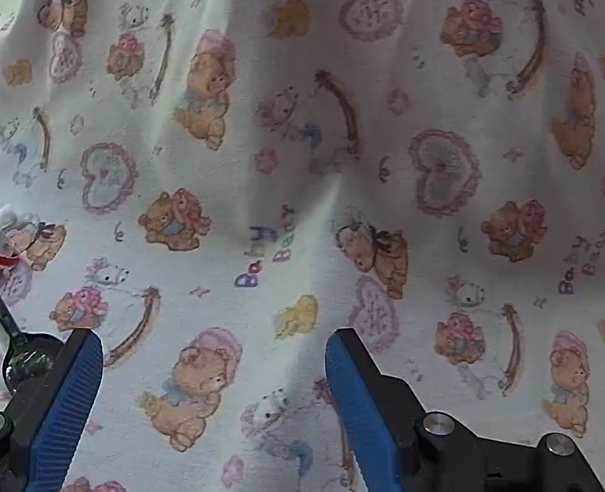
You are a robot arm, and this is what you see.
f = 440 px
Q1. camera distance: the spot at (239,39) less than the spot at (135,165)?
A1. yes

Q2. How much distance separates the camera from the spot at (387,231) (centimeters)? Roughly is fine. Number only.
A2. 19

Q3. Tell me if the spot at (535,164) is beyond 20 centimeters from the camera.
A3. no

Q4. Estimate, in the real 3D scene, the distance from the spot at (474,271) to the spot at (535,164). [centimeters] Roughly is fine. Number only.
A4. 5

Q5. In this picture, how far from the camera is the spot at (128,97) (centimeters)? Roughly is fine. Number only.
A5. 19

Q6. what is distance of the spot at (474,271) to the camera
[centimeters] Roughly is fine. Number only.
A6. 19

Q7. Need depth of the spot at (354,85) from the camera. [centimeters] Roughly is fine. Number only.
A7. 17

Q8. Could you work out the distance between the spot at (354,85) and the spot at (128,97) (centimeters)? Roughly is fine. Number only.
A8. 11

